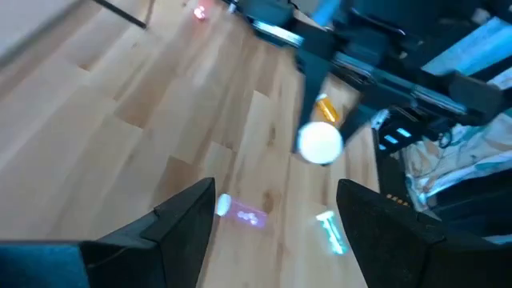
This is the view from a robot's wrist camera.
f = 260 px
(1) If the bottle at pixel (330, 109) and the white cap at pixel (318, 141) were lined up directly in front of the lens without changing how far each is from it, which would stay fully visible, the bottle at pixel (330, 109) or the white cap at pixel (318, 141)?
[A] the white cap
[B] the bottle
Solution: A
(2) Does the bottle at pixel (330, 109) fail to be farther from the camera than the white cap at pixel (318, 141)?
[A] no
[B] yes
Solution: A
